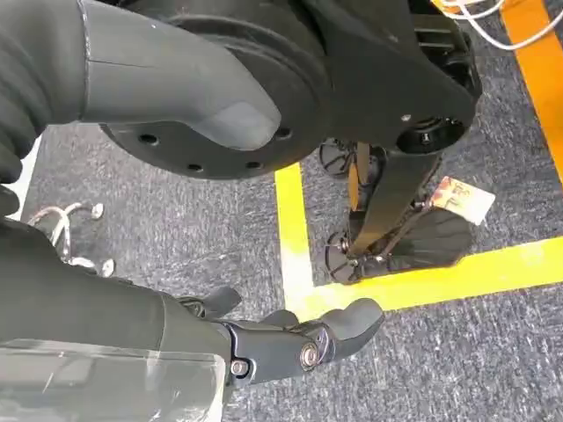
Depth comparison between the spot at pixel 530,340 and the spot at pixel 514,117: which is farther? spot at pixel 514,117
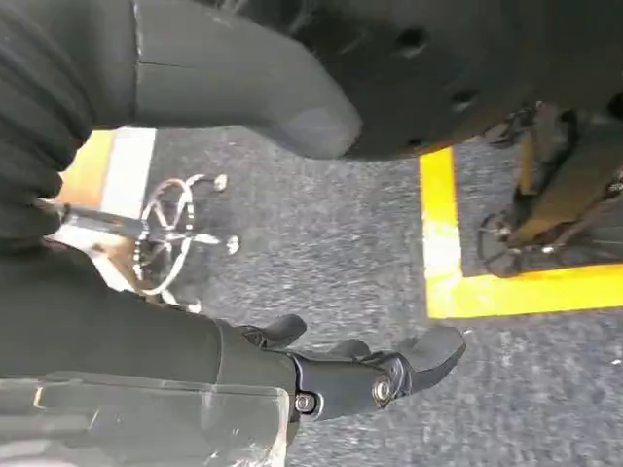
Depth comparison between the spot at pixel 480,336 and the spot at pixel 469,25: which is farther? spot at pixel 480,336
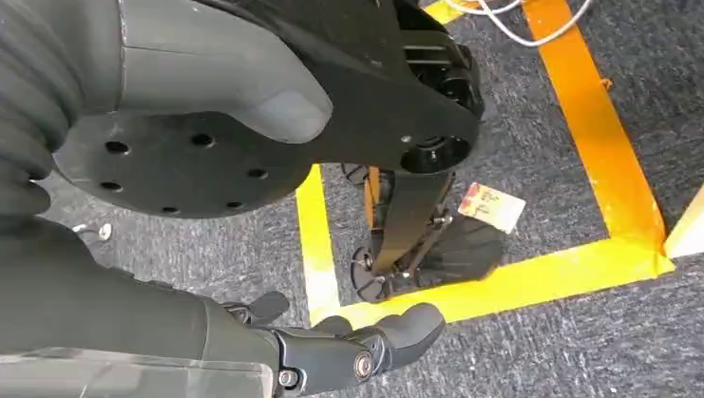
Depth comparison between the spot at pixel 647,230 and the spot at pixel 542,30: which is farther? spot at pixel 542,30
